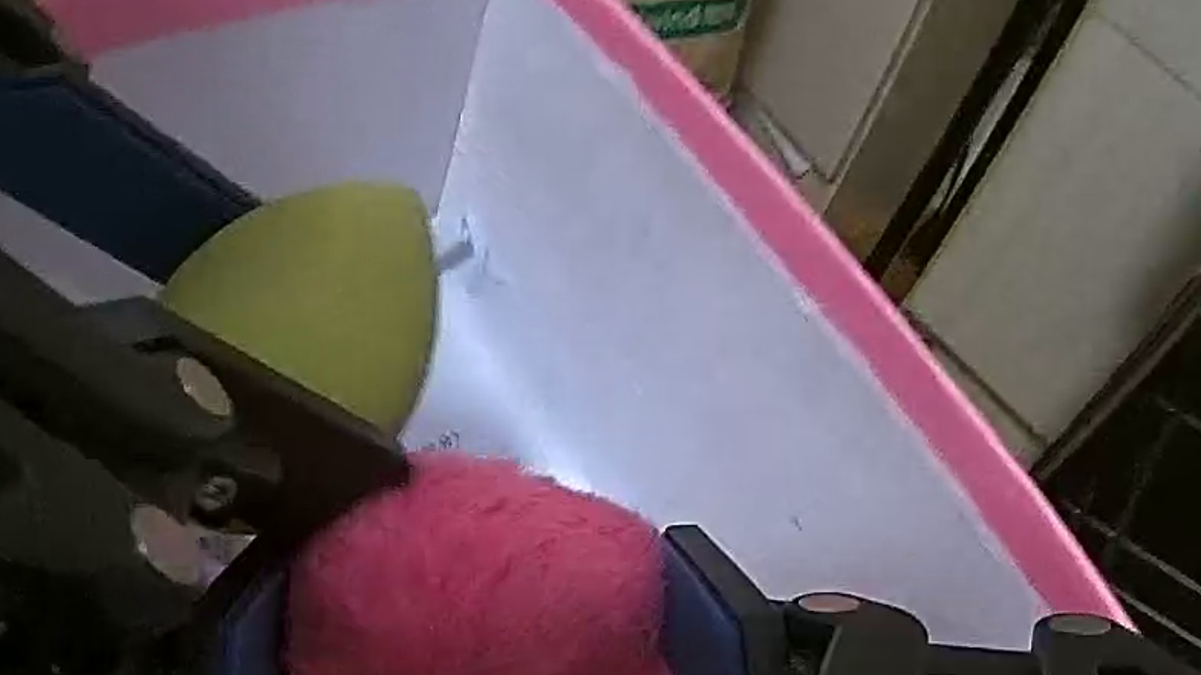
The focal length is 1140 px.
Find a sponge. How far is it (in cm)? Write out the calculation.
Pixel: (322, 288)
Edges: (237, 219), (437, 335)
Apparent span = √((437 - 237)² + (335 - 219)²) = 231 px
True span ≈ 3.0 cm
Distance = focal length · true span / apparent span = 1140 · 3.0 / 231 = 14.8 cm
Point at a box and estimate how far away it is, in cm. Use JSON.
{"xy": [643, 66], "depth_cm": 20.2}
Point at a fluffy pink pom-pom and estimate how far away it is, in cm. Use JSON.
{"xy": [475, 632], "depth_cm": 13.1}
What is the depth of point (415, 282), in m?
0.14
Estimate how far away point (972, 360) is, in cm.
99.5
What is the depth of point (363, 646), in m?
0.13
